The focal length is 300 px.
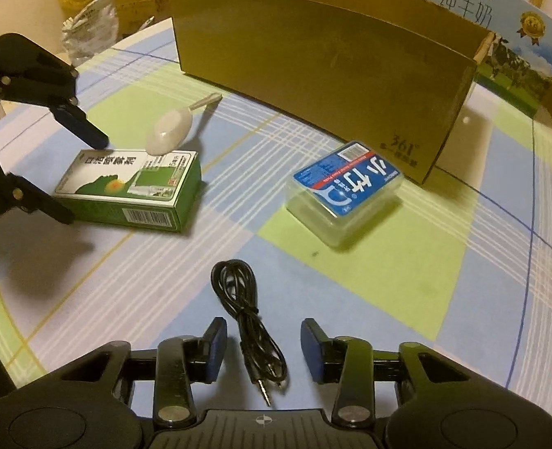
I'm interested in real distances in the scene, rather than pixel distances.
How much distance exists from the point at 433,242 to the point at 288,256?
12.1cm

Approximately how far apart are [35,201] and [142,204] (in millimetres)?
78

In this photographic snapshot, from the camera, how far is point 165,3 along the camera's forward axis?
967 millimetres

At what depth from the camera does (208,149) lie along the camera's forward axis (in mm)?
277

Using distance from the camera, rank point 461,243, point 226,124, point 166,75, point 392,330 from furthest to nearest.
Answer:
point 166,75
point 226,124
point 461,243
point 392,330

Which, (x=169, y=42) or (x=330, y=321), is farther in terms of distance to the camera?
(x=169, y=42)

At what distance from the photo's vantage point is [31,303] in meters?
0.177

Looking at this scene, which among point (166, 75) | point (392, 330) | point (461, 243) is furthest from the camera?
point (166, 75)

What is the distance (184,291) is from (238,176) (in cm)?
11.0

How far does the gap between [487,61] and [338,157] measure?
0.436 m

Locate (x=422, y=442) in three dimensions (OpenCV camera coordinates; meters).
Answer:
(0.029, 0.040, 0.042)

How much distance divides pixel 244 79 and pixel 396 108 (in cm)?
17.3

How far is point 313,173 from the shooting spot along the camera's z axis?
0.713ft

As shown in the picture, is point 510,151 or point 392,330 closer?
point 392,330

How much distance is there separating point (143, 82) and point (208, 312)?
33.9cm

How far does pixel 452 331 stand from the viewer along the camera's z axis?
0.601 ft

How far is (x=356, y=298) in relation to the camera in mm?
197

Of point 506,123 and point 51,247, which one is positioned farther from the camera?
point 506,123

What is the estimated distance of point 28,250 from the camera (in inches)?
8.04

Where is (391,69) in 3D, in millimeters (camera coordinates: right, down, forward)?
(90, -123, 206)

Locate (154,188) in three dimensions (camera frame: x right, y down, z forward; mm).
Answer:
(-86, -26, 206)

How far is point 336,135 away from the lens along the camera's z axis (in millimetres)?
292

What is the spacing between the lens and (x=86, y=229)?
0.720ft
